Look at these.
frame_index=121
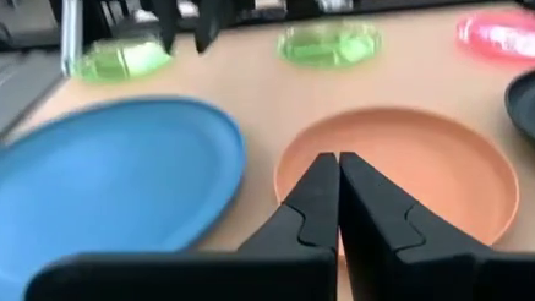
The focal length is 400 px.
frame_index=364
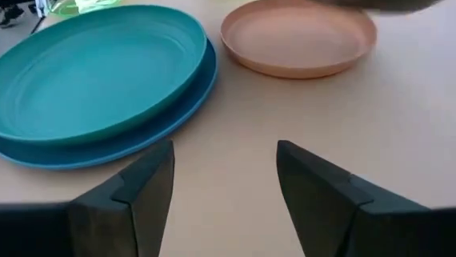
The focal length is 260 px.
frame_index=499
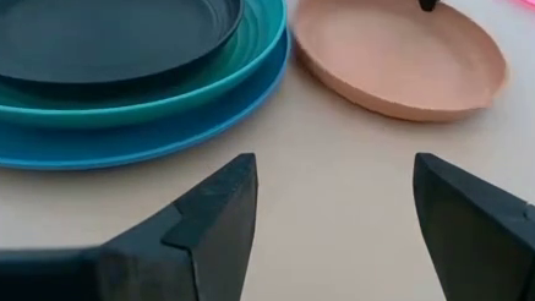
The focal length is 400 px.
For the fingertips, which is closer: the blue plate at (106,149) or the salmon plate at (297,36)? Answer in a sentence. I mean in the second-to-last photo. The blue plate is the closer one.
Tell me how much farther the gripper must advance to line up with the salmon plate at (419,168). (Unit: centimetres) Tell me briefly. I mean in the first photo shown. 21.7 centimetres forward.
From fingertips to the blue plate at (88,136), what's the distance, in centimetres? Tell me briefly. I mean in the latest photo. Approximately 15.1 centimetres.
